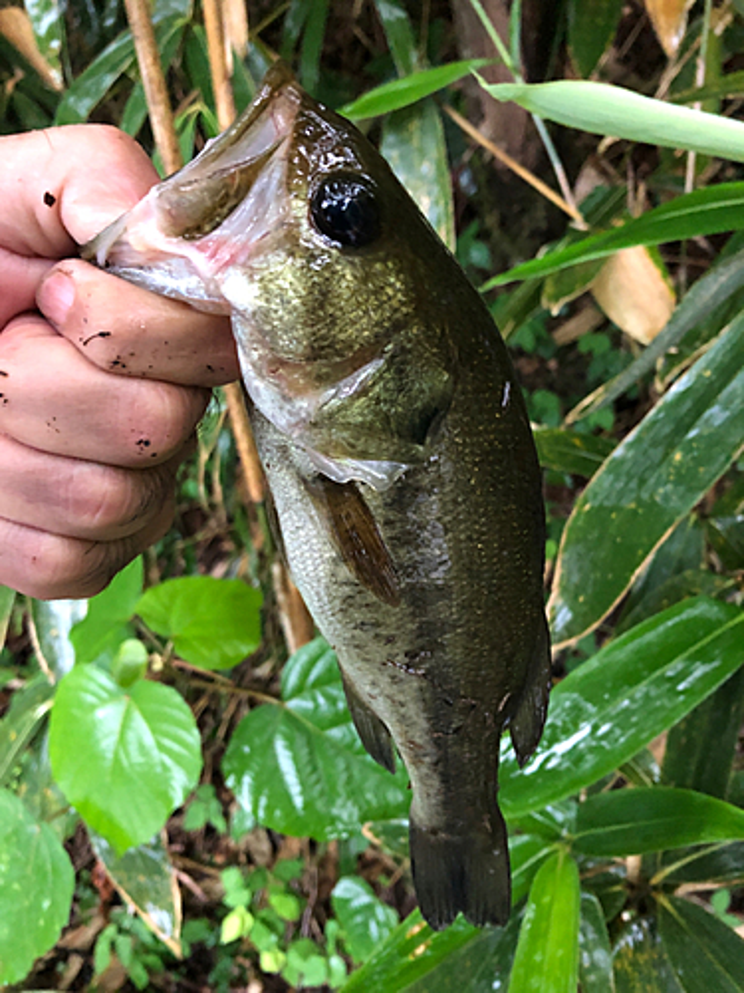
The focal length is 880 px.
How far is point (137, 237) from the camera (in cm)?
16.3
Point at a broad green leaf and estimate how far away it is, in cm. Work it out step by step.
Location: (310, 759)
Edge pixels: (282, 674), (344, 837)
Apparent size = √((344 - 282)² + (837 - 674)²) = 174 px
Real size ≈ 5.9 cm
Distance = focal length × real size / apparent size = 880 × 5.9 / 174 = 29.8 cm
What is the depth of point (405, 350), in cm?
17.6
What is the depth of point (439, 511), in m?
0.185
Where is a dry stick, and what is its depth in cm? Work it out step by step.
Location: (514, 165)
Edge pixels: (445, 108), (584, 223)
Apparent size = √((584 - 445)² + (223 - 108)²) = 180 px
Real size ≈ 7.6 cm
Distance = focal length × real size / apparent size = 880 × 7.6 / 180 = 37.2 cm
